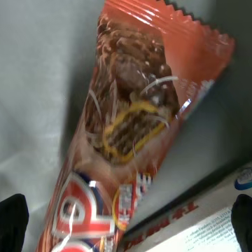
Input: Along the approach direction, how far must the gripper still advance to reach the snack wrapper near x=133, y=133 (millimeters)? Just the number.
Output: 9
